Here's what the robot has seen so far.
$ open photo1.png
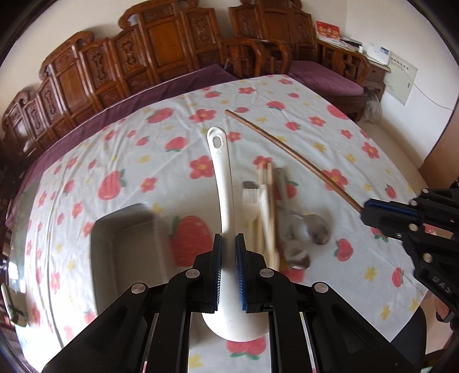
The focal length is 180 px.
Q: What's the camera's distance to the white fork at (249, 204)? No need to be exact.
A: 27cm
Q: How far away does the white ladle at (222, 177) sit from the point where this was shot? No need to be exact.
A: 13cm
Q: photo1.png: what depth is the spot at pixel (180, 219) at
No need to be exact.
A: 27cm
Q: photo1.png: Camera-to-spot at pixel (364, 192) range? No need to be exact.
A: 26cm
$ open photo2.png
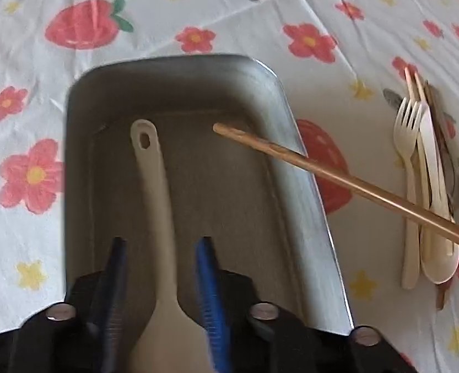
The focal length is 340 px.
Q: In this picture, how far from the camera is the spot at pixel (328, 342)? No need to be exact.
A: 8cm
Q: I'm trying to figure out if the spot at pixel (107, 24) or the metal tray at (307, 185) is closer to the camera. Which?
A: the metal tray at (307, 185)
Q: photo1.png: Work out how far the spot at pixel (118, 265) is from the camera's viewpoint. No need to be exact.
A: 23cm
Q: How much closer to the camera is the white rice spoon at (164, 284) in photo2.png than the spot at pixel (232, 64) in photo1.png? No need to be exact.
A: 64cm
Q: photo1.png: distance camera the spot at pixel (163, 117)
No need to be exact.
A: 44cm
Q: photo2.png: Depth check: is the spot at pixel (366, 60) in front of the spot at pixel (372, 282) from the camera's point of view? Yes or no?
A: no
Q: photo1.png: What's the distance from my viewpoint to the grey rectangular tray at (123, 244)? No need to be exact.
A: 25cm
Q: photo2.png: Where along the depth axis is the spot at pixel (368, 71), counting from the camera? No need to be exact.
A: 29cm
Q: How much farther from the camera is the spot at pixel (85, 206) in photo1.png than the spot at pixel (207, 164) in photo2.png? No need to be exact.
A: 8cm
